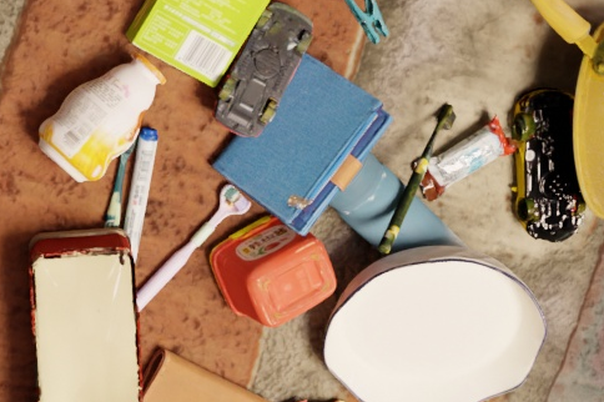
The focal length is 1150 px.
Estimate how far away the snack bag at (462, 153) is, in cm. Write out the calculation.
Edge pixels: (420, 191), (509, 137)
True size across the view ≈ 10.0 cm
Size in pixels = √((509 − 420)² + (191 − 137)²) = 104 px
Depth = focal length × true size ÷ size in pixels = 1150 × 10.0 ÷ 104 = 110.6 cm
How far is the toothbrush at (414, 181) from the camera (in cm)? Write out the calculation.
Edge pixels: (451, 104), (379, 254)
True size across the view ≈ 15.0 cm
Size in pixels = √((451 − 379)² + (254 − 104)²) = 166 px
Depth = focal length × true size ÷ size in pixels = 1150 × 15.0 ÷ 166 = 103.9 cm
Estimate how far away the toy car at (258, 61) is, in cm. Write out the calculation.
Edge pixels: (295, 8), (230, 131)
True size across the view ≈ 11.7 cm
Size in pixels = √((295 − 230)² + (131 − 8)²) = 139 px
Depth = focal length × true size ÷ size in pixels = 1150 × 11.7 ÷ 139 = 96.8 cm
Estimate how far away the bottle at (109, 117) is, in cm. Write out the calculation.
Edge pixels: (152, 64), (57, 165)
True size across the view ≈ 11.0 cm
Size in pixels = √((152 − 57)² + (165 − 64)²) = 139 px
Depth = focal length × true size ÷ size in pixels = 1150 × 11.0 ÷ 139 = 91.0 cm
